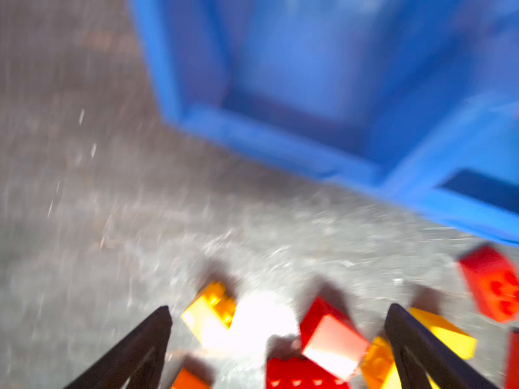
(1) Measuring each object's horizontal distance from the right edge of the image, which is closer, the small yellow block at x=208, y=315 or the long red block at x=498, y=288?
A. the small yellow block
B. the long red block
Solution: B
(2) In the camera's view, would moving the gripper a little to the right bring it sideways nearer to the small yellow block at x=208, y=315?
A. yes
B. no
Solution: B
